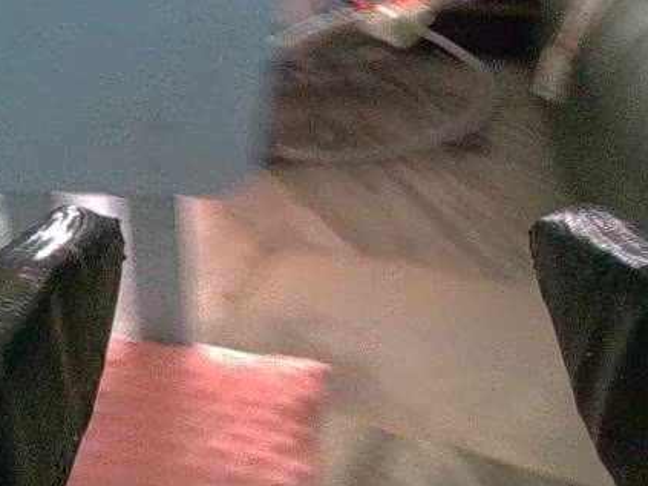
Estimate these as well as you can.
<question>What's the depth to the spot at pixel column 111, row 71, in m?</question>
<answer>0.370 m</answer>
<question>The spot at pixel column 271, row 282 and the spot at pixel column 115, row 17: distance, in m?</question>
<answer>0.665 m</answer>
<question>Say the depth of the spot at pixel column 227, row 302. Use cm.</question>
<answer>95.0 cm</answer>
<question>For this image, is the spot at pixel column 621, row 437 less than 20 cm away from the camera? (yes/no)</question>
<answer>yes</answer>
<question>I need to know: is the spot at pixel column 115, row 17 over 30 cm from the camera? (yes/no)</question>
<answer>yes</answer>
